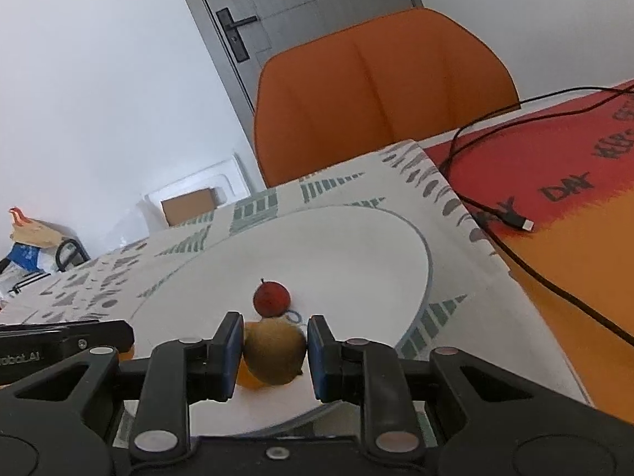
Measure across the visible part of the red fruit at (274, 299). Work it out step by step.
Physical size ≈ 2.5 cm
Opposite edges: (253, 298), (290, 301)
Size in the image = √((290 - 253)² + (301 - 298)²) = 37 px
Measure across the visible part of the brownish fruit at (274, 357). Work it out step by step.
Physical size ≈ 2.0 cm
Opposite edges: (274, 318), (274, 385)
Size in the image = 385 - 318 = 67 px
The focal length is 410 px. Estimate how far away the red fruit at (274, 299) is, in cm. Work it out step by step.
Depth = focal length × physical size / size in the image = 410 × 2.5 / 37 = 27.7 cm
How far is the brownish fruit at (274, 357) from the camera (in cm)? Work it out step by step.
Depth = focal length × physical size / size in the image = 410 × 2.0 / 67 = 12.2 cm
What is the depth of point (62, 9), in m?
1.447
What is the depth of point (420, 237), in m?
0.224
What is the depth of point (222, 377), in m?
0.093
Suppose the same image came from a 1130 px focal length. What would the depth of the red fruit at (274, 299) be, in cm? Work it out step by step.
Depth = focal length × physical size / size in the image = 1130 × 2.5 / 37 = 76.4 cm
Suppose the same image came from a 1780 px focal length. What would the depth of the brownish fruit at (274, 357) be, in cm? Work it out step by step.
Depth = focal length × physical size / size in the image = 1780 × 2.0 / 67 = 53.1 cm
